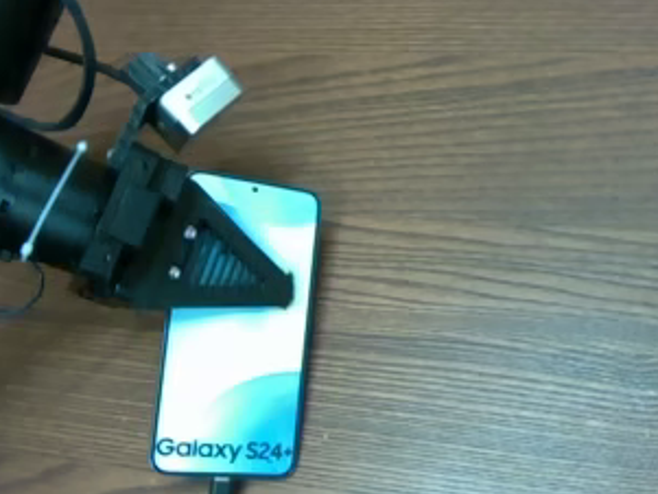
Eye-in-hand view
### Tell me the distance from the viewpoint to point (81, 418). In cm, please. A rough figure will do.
about 43 cm

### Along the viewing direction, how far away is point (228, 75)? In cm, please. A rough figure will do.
about 37 cm

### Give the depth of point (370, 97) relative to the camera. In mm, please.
about 469 mm

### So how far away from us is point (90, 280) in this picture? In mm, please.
about 336 mm

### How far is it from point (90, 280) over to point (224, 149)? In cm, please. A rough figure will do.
about 17 cm

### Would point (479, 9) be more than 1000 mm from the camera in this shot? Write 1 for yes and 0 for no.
0

